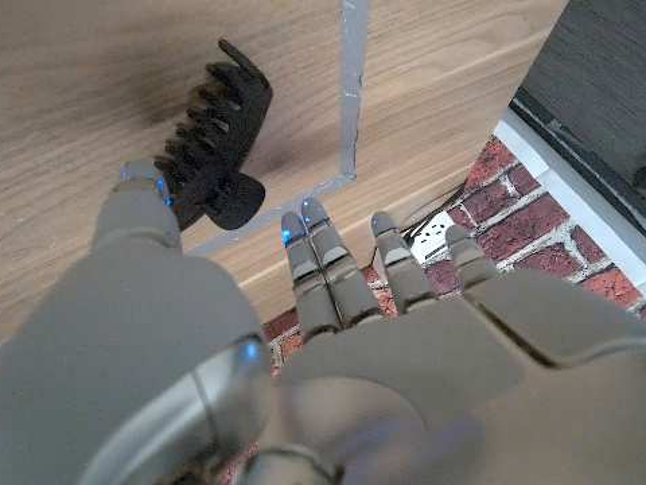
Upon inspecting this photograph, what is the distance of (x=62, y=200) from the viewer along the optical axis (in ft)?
0.573

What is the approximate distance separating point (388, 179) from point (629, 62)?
140.0 cm

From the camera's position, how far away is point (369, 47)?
19.8 centimetres

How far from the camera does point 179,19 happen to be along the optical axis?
0.454 ft

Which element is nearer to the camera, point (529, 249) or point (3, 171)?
point (3, 171)

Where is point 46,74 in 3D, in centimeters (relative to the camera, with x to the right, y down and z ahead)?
(-11.7, -6.5, 13.1)

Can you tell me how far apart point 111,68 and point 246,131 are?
0.063 metres

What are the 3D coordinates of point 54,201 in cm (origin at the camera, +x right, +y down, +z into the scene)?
(-15.2, -2.1, 17.3)

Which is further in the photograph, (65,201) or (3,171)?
(65,201)

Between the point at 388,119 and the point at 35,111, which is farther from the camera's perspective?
the point at 388,119

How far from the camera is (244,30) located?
0.507 ft

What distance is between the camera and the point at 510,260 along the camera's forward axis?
51.8cm

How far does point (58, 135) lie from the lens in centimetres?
15.0

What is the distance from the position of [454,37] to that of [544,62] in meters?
1.606

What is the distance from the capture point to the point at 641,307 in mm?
442

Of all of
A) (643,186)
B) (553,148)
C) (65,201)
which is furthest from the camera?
(553,148)

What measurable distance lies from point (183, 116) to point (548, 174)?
2.005 feet

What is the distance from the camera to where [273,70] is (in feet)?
0.584

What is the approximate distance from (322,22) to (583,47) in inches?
63.02

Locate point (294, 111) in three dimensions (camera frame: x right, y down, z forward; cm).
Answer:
(-1.9, -8.2, 20.6)

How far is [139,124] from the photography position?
16.4 centimetres

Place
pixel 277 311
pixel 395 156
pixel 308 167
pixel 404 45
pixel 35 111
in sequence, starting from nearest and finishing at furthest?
1. pixel 35 111
2. pixel 404 45
3. pixel 308 167
4. pixel 395 156
5. pixel 277 311

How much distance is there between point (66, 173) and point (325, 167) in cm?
17.6
